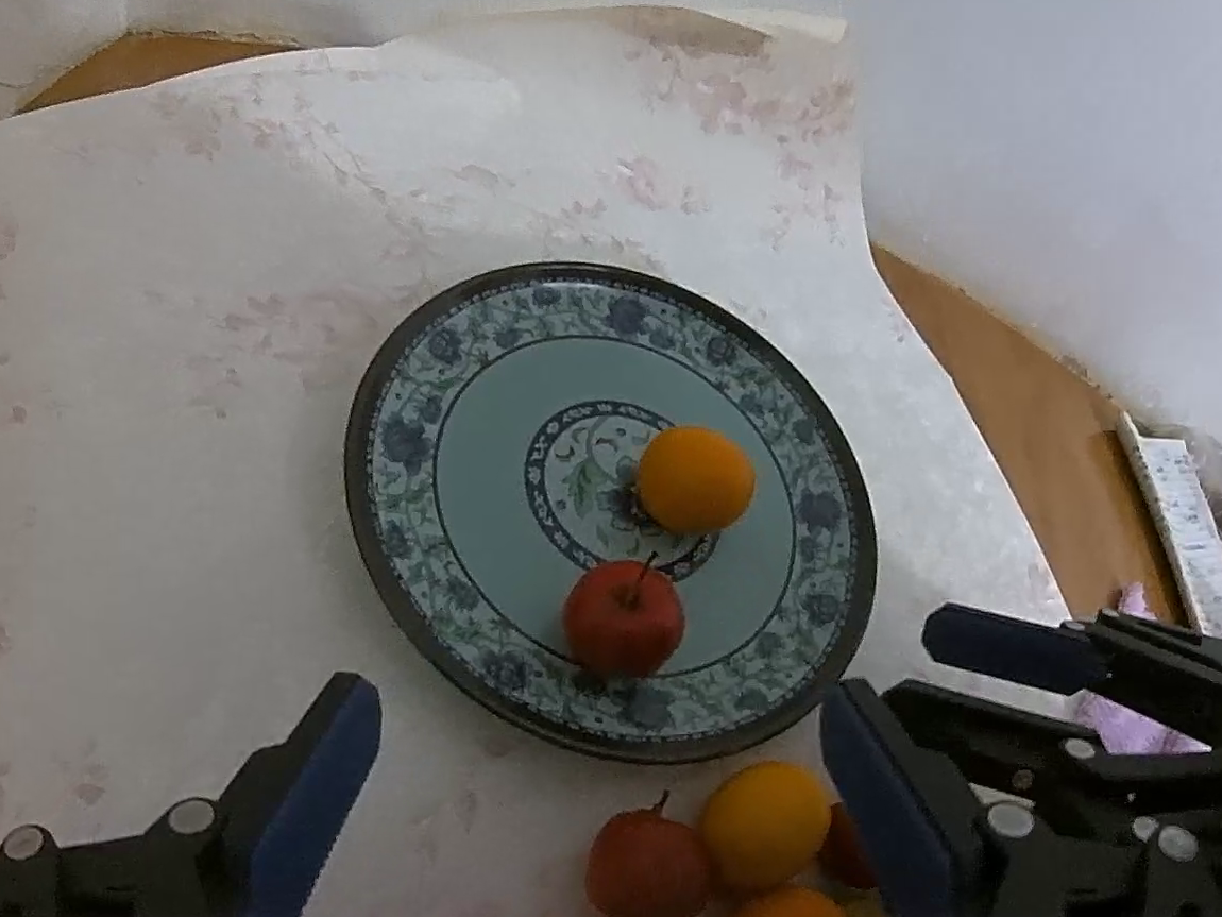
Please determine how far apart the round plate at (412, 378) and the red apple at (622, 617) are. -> approx. 9.9 centimetres
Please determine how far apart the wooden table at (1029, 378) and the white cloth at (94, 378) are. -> approx. 51.3 centimetres
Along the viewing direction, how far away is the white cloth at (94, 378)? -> approx. 16.9 centimetres
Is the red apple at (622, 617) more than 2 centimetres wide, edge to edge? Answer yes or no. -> yes
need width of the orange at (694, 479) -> approx. 3.7 centimetres
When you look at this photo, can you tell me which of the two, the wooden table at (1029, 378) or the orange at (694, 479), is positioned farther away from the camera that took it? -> the wooden table
